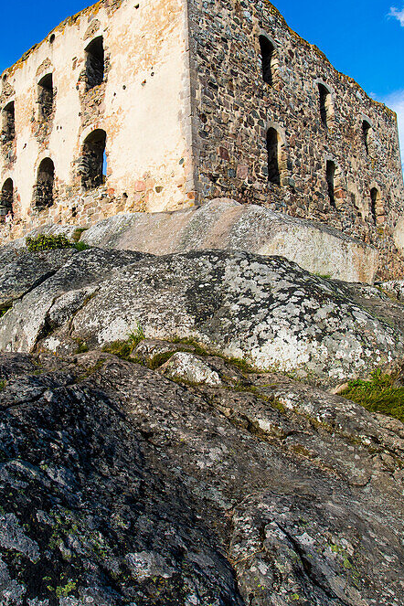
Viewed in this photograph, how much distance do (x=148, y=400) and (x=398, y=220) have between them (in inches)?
698

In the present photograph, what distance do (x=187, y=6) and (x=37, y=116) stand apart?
239 inches

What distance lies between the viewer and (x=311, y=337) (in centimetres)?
425

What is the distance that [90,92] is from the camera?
483 inches

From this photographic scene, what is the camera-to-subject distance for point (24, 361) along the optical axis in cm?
401

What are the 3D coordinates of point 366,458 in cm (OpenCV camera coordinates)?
(97, 91, 321)

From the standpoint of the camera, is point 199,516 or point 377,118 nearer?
point 199,516

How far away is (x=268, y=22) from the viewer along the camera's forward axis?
12.3 m

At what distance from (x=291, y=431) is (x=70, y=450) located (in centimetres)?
144

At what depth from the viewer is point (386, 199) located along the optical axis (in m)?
18.2

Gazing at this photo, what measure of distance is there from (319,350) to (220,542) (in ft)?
7.02

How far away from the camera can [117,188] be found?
36.6 ft

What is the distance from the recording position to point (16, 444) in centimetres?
233

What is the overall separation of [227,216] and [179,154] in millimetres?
2856

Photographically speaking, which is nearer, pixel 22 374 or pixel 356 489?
pixel 356 489

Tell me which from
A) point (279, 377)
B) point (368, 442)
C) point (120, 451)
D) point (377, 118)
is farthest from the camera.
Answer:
point (377, 118)

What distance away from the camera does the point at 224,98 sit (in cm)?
1056

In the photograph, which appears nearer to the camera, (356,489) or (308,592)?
(308,592)

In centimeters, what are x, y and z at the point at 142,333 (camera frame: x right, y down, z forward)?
(-55, 26, 468)

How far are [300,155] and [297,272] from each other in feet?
29.3

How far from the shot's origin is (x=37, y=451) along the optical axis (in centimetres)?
237

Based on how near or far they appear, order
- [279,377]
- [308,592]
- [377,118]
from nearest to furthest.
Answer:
1. [308,592]
2. [279,377]
3. [377,118]

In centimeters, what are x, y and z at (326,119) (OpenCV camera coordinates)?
(370, -550, 1511)
